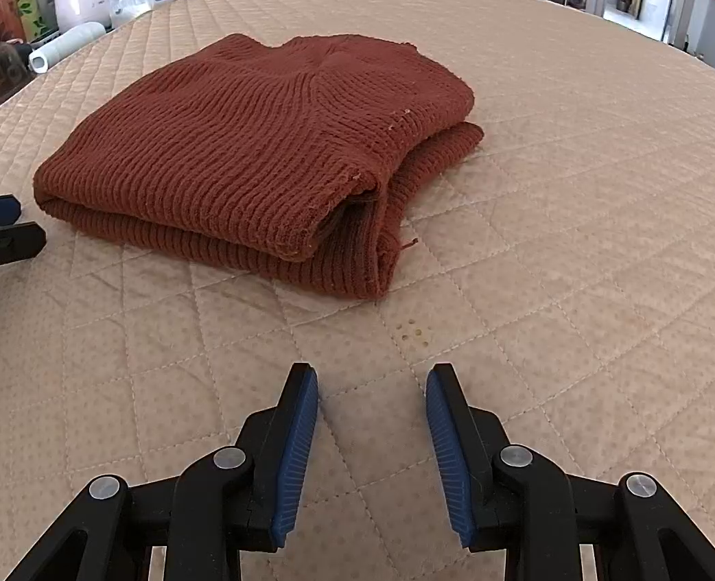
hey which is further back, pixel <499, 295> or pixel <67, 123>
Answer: Pixel <67, 123>.
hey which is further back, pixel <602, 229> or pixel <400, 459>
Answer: Pixel <602, 229>.
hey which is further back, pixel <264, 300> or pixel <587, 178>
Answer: Pixel <587, 178>.
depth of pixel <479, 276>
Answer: Approx. 15.6 centimetres.
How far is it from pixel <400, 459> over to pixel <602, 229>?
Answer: Approx. 13.7 centimetres.
